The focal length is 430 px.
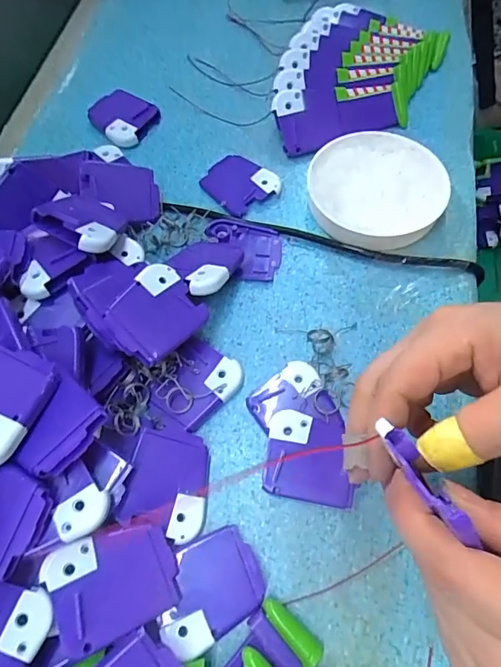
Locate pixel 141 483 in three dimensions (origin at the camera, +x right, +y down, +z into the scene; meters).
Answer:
(-0.065, 0.090, 0.258)

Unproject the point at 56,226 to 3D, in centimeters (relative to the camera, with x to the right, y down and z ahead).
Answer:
(-12.8, -7.1, 28.6)

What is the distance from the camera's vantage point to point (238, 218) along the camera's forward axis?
0.355m

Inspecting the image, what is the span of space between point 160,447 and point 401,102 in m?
0.360

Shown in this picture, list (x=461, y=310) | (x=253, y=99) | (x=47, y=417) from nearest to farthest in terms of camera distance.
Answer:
(x=461, y=310)
(x=47, y=417)
(x=253, y=99)

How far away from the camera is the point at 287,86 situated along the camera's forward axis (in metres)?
0.373

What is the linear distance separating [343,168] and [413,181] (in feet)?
0.185

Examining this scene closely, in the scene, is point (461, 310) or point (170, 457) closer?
point (461, 310)

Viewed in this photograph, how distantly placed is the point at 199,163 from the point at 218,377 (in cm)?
20.7

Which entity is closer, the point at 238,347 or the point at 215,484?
the point at 215,484

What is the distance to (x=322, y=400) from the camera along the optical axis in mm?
287

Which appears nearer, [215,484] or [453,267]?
[215,484]

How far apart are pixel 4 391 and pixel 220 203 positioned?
0.224 m

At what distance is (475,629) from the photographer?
0.488 ft

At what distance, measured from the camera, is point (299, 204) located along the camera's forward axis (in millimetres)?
364

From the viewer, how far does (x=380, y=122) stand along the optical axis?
389 millimetres

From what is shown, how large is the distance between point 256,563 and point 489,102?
2.458 ft

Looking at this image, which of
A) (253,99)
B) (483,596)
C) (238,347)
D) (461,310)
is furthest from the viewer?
(253,99)

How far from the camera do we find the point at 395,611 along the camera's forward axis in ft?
0.798

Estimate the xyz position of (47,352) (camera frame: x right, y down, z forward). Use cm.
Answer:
(-12.5, 1.2, 26.6)

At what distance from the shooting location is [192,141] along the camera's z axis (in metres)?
0.400

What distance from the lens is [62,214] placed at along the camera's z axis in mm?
287

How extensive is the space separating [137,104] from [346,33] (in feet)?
0.672
